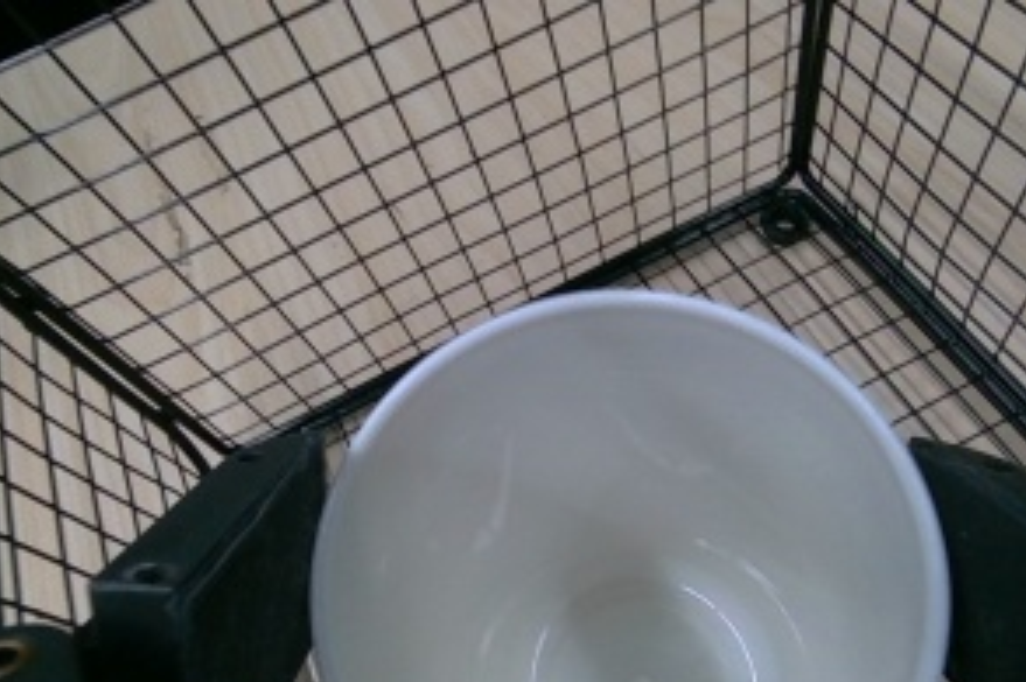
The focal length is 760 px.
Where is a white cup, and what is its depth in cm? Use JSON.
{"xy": [632, 578], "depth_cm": 12.4}
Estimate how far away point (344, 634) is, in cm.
8.5
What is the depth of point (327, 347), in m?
0.255
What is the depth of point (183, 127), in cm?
33.0
